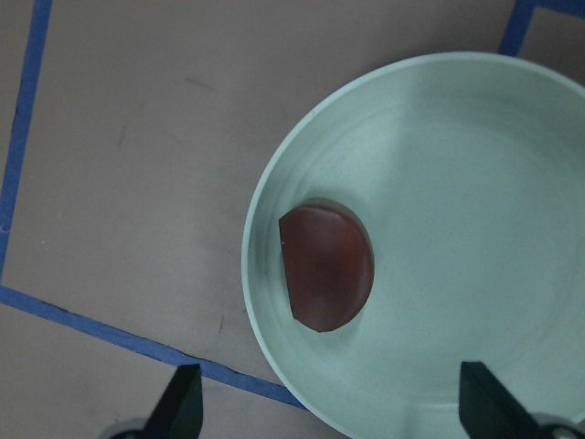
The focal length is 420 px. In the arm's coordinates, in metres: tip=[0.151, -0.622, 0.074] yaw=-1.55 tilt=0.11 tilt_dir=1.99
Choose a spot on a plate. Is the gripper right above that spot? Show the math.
Plate: at (453, 151)
Going straight down, the gripper lands at: (329, 331)
Error right in the picture ≈ 0.061 m
Error up in the picture ≈ 0.084 m
Picture right, in the arm's axes = (cos(yaw), sin(yaw)) = (cos(-1.55), sin(-1.55)) = (0.021, -1.000)
Picture up, in the arm's axes = (-sin(yaw), cos(yaw)) = (1.000, 0.021)
Move = error right * picture right + error up * picture up = 0.061 * (0.021, -1.000) + 0.084 * (1.000, 0.021) = (0.085, -0.059) m
Target = tip + move = (0.151, -0.622) + (0.085, -0.059) = (0.236, -0.681) m
Distance to move = sqrt(0.085^2 + (-0.059)^2) = 0.103 m
Lined up (within 0.02 m)? 0.103 >= 0.02, so no
